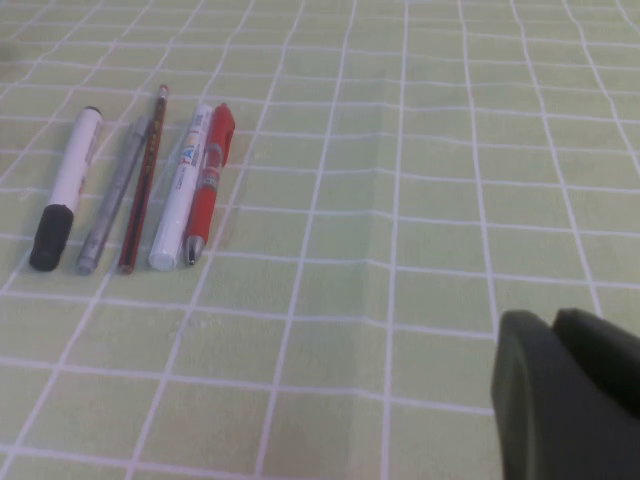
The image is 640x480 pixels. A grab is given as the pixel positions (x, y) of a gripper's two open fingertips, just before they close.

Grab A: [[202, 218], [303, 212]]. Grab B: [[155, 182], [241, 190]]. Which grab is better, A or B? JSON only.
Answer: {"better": "B", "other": "finger_hits_object"}

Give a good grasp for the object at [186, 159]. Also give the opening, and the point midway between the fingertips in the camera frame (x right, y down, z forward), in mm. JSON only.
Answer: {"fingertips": [[160, 179], [237, 180]], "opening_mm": 47, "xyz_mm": [-68, -40, 364]}

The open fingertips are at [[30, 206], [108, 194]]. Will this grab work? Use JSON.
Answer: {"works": true}

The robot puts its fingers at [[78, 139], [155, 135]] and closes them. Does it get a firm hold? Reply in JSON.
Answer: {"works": false, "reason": "off_balance"}

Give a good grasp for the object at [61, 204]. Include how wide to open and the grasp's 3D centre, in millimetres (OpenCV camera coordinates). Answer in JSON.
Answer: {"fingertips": [[41, 187], [105, 183]], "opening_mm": 37, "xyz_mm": [-142, -37, 362]}

